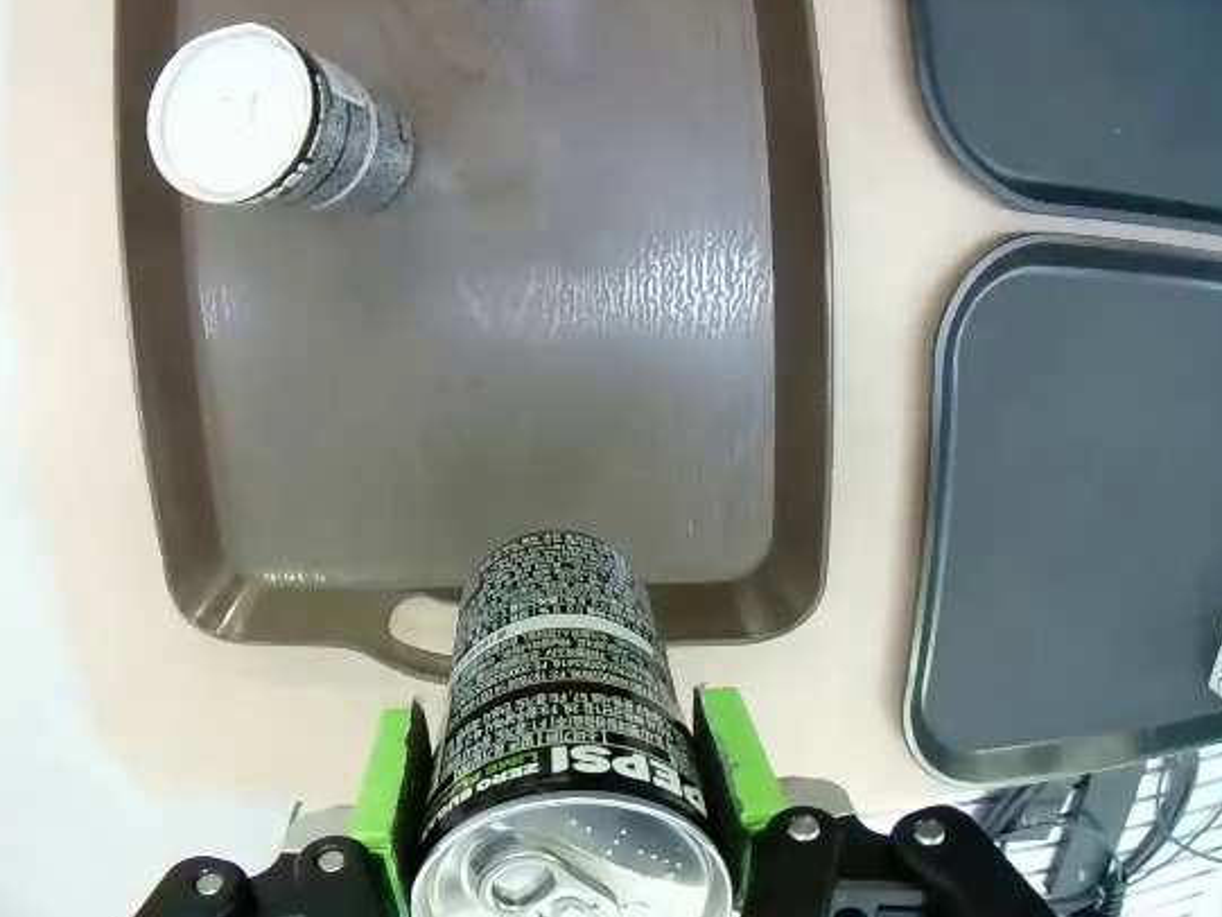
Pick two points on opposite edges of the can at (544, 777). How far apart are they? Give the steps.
Real size: about 4.3 cm
Edges: (424, 811), (687, 737)
Size in the image = sqrt((687 - 424)^2 + (811 - 737)^2) = 273 px
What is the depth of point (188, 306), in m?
0.332
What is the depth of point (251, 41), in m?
0.188
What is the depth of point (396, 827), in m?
0.111
